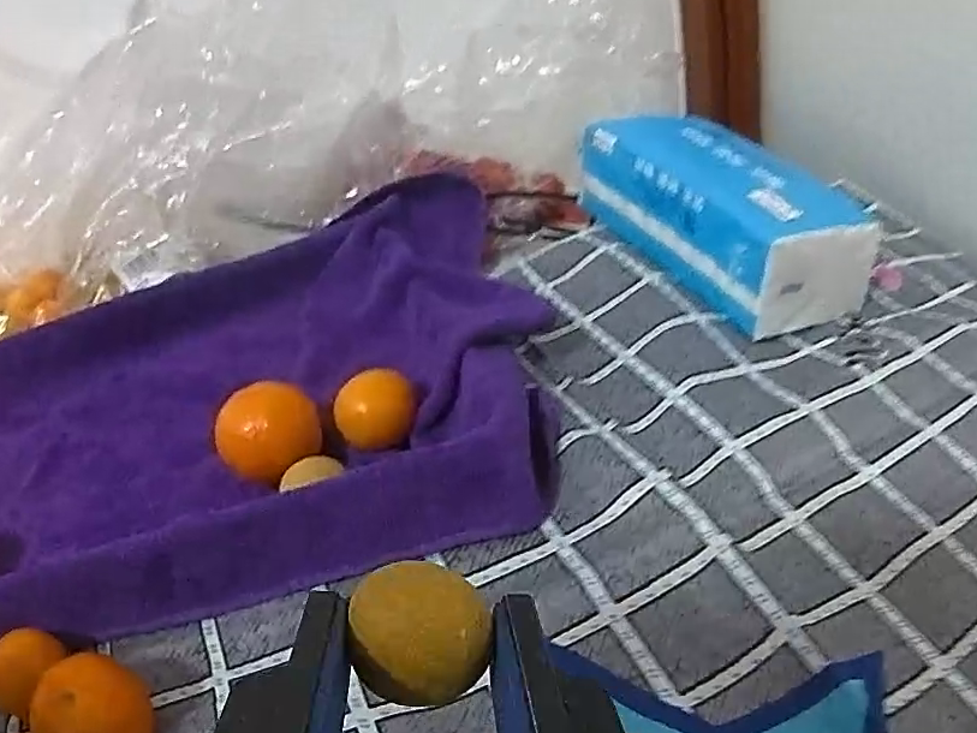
Suppose the yellow-green round fruit at x=416, y=620 and the blue tissue pack at x=763, y=240 were shifted, keeping their distances from the camera, so it looked straight through both. Which would be in front, the blue tissue pack at x=763, y=240 or the yellow-green round fruit at x=416, y=620?
(A) the yellow-green round fruit
(B) the blue tissue pack
Answer:
A
If a ripple spread out evenly in all directions from the camera, which object would it pass second, the blue tissue pack at x=763, y=240 or the yellow-green round fruit at x=416, y=620?
(A) the blue tissue pack
(B) the yellow-green round fruit
Answer:
A
Compared with the yellow-green round fruit at x=416, y=620, which side edge of the frame is the blue tissue pack at x=763, y=240 closer to, right or left?
(A) left
(B) right
Answer:
B
To shift the view from the blue tissue pack at x=763, y=240 toward the yellow-green round fruit at x=416, y=620, should the camera pan left or right?
(A) right
(B) left
Answer:
B
